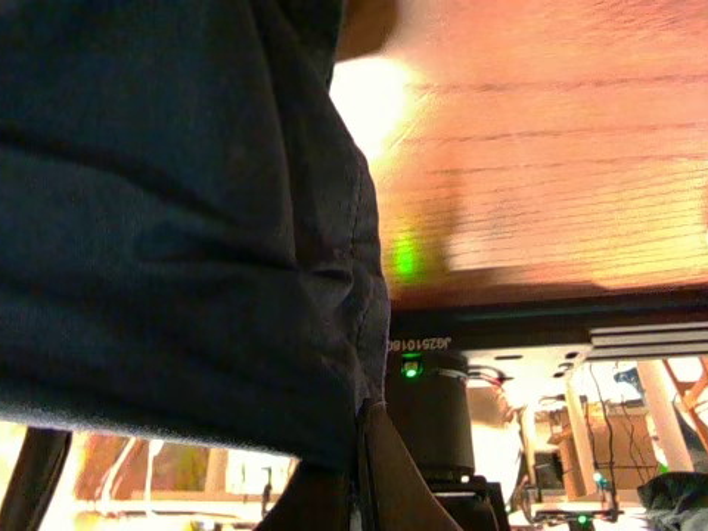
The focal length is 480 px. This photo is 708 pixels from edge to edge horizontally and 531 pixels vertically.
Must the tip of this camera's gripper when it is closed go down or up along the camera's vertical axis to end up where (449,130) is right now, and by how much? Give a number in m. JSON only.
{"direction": "up", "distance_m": 0.080}

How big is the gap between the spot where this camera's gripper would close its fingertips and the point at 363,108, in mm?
105

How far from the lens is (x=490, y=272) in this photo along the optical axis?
0.809ft

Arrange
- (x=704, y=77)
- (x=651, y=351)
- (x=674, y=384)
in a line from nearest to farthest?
(x=704, y=77)
(x=651, y=351)
(x=674, y=384)

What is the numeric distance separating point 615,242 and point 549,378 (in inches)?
4.86

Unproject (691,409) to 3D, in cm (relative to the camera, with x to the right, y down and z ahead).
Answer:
(109.9, 46.9, 155.6)

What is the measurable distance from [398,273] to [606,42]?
5.54 inches

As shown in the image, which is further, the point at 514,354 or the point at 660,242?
the point at 514,354

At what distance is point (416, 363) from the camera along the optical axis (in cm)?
26.9

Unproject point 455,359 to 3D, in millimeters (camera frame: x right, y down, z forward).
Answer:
(56, 52, 268)

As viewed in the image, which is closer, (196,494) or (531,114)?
(531,114)

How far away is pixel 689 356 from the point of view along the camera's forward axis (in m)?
0.289

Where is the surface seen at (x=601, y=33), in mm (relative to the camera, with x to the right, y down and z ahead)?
(69, -65, 132)

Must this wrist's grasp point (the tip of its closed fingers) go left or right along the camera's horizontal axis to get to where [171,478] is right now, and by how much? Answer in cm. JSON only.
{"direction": "left", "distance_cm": 46.1}

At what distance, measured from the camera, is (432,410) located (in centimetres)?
25.6

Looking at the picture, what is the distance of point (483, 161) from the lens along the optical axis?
0.176 meters

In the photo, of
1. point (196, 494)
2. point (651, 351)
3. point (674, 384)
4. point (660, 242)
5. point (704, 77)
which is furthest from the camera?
point (674, 384)

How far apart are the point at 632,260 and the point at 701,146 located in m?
0.079

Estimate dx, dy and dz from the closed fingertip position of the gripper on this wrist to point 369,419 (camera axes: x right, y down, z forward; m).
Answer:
(0.004, -0.007, -0.010)

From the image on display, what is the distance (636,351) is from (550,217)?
5.35 inches

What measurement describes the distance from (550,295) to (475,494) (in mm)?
114

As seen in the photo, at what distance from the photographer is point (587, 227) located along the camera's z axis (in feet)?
0.697

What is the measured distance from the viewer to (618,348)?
0.280 metres

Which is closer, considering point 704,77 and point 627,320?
point 704,77

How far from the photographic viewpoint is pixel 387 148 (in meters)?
0.170

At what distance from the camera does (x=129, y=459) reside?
1.212 metres
